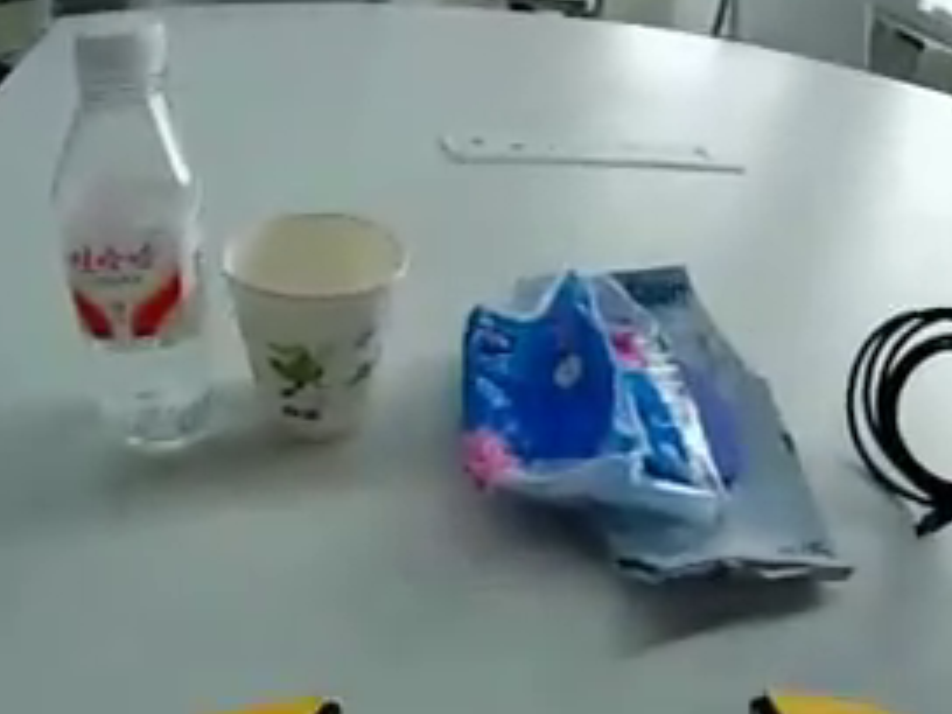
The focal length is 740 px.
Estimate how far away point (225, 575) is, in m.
0.248
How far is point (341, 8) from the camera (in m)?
0.943
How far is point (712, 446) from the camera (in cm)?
34.0
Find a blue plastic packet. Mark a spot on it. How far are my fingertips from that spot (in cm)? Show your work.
Where the fingertips would meet: pixel (532, 668), depth ≈ 12.4 cm
Blue plastic packet: pixel (582, 414), depth ≈ 31.1 cm
Forward = object depth - fingertip depth = 31.1 - 12.4 = 18.7 cm
Right of the fingertips ≈ 1.8 cm
Down from the fingertips ≈ -3.7 cm
Distance = √(forward² + right² + down²) = √(18.7² + 1.8² + (-3.7)²) = 19.1 cm
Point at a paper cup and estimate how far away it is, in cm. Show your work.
Position in the image: (320, 386)
Edge pixels: (315, 215), (315, 435)
Apparent size = 435 - 215 = 220 px
True size ≈ 9.4 cm
Distance from the camera = focal length × true size / apparent size = 740 × 9.4 / 220 = 31.6 cm
